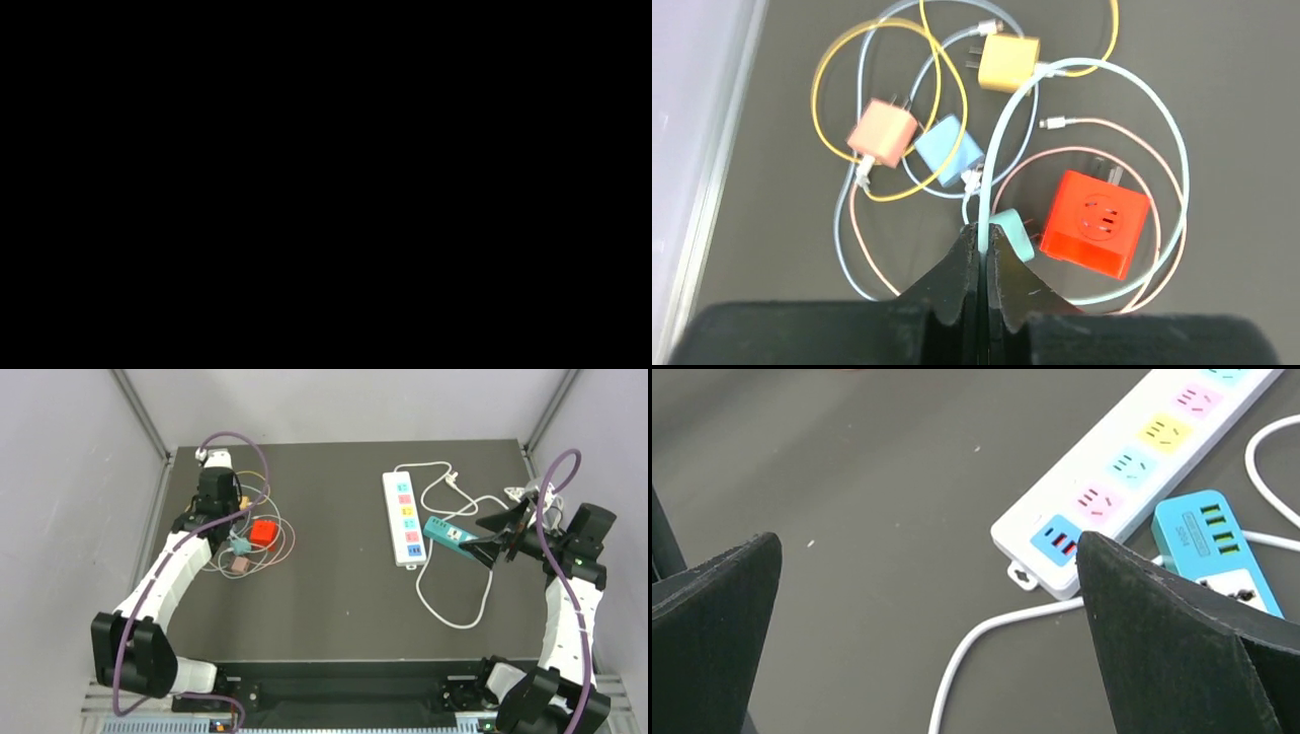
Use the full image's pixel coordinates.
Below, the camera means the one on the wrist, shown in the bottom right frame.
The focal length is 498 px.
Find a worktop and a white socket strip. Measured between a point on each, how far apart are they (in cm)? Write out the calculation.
Worktop: at (915, 487), depth ≈ 48.2 cm
White socket strip: at (1143, 456), depth ≈ 39.6 cm
Gap across the image ≈ 18.8 cm
Depth gap = 48.2 − 39.6 = 8.6 cm
Total distance = √(gap across the image² + depth gap²) = √(18.8² + 8.6²) = 20.7 cm
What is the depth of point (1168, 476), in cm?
38.3
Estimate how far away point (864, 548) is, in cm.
46.3
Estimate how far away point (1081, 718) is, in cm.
33.7
